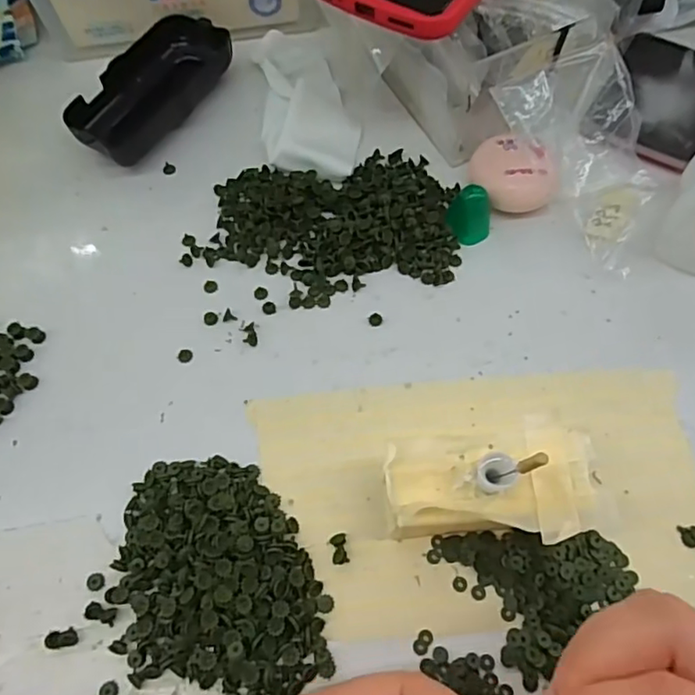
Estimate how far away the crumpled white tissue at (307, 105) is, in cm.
35.4
